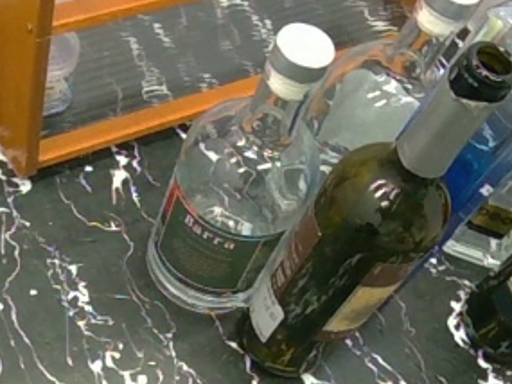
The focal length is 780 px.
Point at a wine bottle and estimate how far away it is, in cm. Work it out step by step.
Location: (367, 230)
Endpoints: (332, 168), (429, 249)
Size in the image = sqrt((429 - 332)**2 + (249 - 168)**2) = 126 px
Real size ~ 7.1 cm
Distance from the camera = focal length * real size / size in the image = 780 * 7.1 / 126 = 44.0 cm
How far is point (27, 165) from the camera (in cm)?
60.0
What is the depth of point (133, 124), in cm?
64.7
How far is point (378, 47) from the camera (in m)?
0.551
